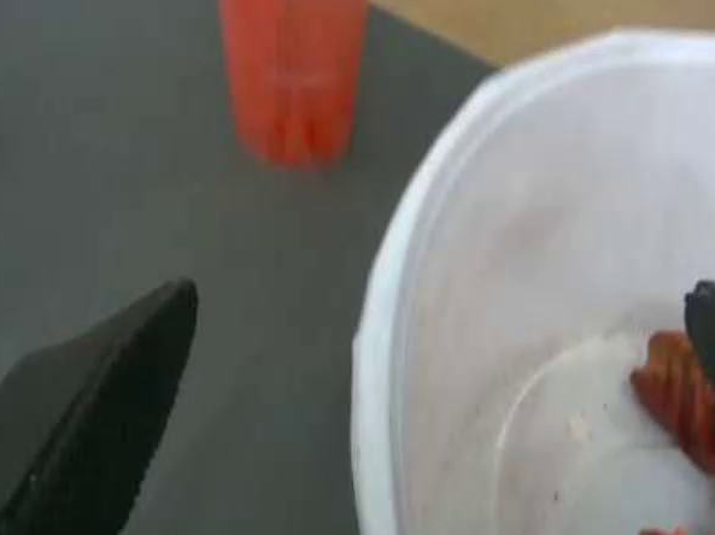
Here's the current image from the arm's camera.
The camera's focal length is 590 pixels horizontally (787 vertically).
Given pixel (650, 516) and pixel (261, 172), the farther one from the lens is pixel (261, 172).
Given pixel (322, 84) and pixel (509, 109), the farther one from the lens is pixel (322, 84).
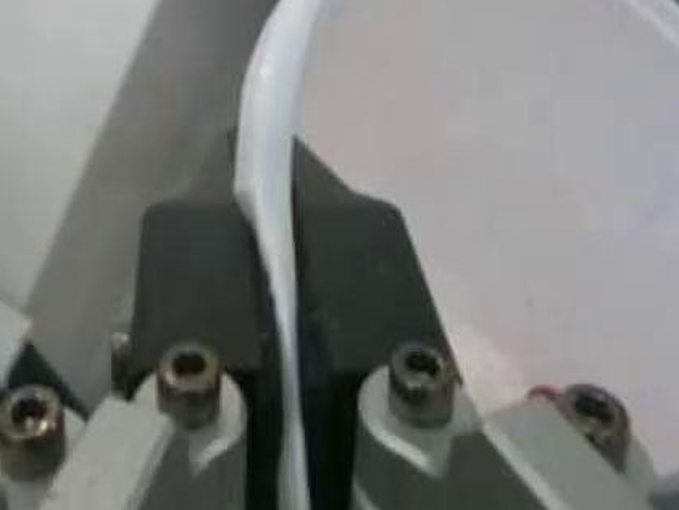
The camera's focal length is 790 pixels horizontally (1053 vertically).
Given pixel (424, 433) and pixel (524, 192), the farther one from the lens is pixel (524, 192).
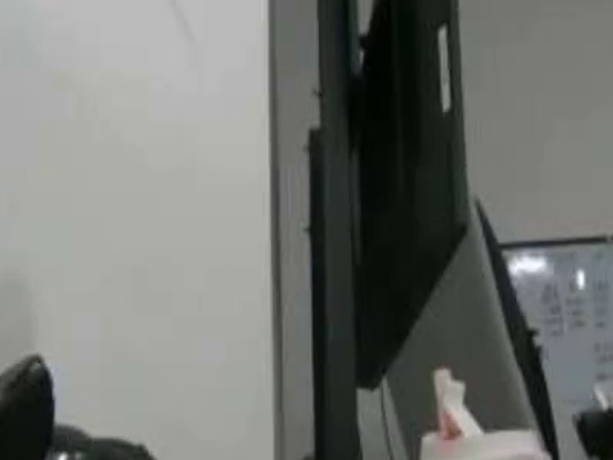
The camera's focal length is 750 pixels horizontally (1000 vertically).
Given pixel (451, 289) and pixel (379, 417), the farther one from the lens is pixel (379, 417).
